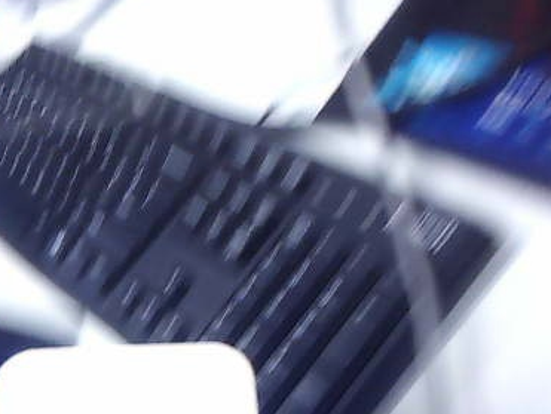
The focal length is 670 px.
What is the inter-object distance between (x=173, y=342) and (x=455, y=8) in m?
0.244

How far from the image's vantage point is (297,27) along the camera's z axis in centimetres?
47.6

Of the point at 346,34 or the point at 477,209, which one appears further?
the point at 346,34

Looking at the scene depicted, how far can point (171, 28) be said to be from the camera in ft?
1.795

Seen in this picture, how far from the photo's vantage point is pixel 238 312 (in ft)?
1.038

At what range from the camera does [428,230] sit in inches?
11.82

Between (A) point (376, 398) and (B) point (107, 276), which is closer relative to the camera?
(A) point (376, 398)

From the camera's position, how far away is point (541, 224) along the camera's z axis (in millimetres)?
305

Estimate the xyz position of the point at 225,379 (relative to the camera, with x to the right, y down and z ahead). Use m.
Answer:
(-0.006, 0.022, 0.084)

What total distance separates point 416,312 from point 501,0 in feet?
0.648

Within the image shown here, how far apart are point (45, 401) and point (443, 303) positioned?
22.7 centimetres

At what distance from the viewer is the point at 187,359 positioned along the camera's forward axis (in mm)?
85

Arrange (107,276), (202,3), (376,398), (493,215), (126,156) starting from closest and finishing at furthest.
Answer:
(376,398), (493,215), (107,276), (126,156), (202,3)

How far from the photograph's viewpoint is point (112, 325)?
13.87 inches

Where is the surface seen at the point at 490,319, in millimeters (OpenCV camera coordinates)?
(88, 47, 288)

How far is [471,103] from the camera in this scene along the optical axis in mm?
349

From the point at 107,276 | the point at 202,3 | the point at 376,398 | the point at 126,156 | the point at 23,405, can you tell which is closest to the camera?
the point at 23,405

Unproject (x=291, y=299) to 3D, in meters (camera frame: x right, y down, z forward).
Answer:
(0.007, 0.042, 0.307)

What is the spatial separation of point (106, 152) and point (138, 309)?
137 mm

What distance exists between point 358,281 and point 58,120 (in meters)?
0.292

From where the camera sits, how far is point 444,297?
28.5 cm

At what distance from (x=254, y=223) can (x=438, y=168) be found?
9.4 centimetres

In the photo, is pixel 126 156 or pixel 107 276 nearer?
pixel 107 276
